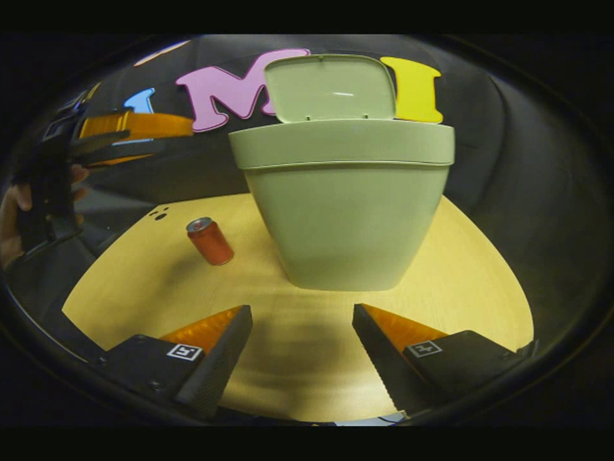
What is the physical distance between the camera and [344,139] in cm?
13.5

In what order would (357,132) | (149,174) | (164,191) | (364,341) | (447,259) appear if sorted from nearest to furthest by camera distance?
(364,341) → (357,132) → (447,259) → (149,174) → (164,191)

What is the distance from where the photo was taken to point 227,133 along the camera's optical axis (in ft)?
1.51

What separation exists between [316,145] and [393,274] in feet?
0.71

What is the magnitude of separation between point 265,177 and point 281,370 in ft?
0.85

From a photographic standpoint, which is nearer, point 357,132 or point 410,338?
point 410,338

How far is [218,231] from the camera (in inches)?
13.49

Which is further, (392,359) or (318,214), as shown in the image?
(318,214)

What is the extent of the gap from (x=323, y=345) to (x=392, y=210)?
21.1 cm

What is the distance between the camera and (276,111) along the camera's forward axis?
268 mm

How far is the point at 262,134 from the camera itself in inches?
5.44

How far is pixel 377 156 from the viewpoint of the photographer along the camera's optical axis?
139 mm

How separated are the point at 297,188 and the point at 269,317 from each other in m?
0.22

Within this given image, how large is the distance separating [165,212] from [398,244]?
2.717 ft

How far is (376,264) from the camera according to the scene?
23.6 cm

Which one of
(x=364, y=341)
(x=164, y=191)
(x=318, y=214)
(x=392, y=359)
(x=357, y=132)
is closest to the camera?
(x=392, y=359)

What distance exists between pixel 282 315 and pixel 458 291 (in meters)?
0.31

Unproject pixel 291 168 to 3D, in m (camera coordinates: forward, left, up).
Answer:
(0.158, 0.012, 0.061)

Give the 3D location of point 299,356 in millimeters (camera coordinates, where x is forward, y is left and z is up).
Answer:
(203, 9, -188)

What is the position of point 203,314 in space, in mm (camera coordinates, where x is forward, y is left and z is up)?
(269, 181, -161)

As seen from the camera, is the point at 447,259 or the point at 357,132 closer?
the point at 357,132

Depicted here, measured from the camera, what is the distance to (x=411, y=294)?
0.855 ft

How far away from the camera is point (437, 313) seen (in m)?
0.22
